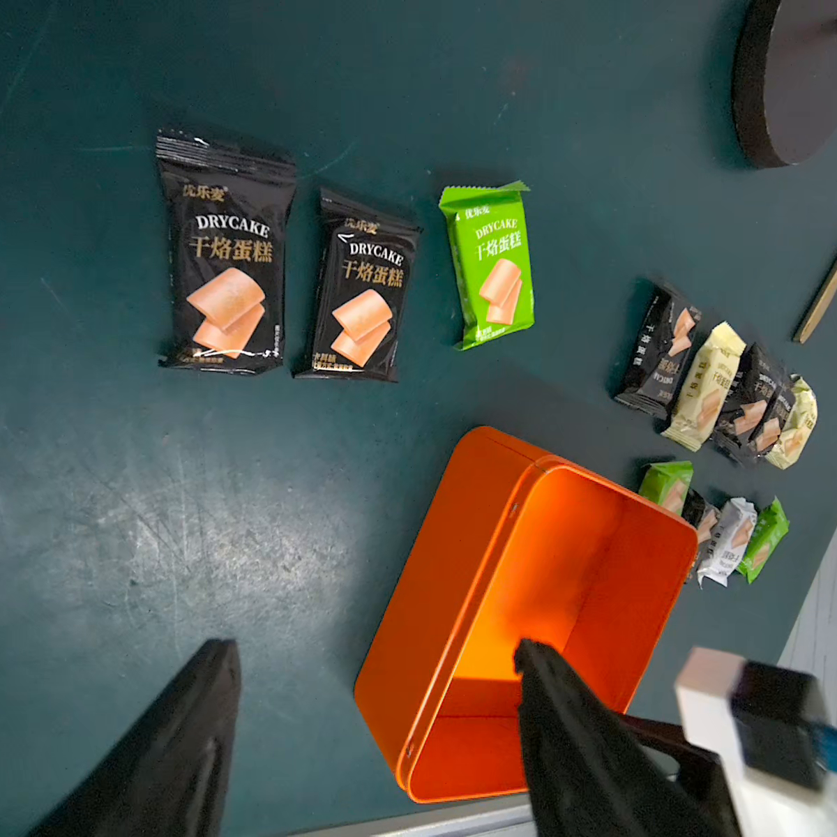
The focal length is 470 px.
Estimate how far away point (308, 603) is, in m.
0.249
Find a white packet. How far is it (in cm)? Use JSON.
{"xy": [732, 536], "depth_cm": 42.4}
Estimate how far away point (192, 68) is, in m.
0.171
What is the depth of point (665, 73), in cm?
28.0
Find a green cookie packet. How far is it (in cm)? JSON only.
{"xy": [667, 480], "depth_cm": 35.8}
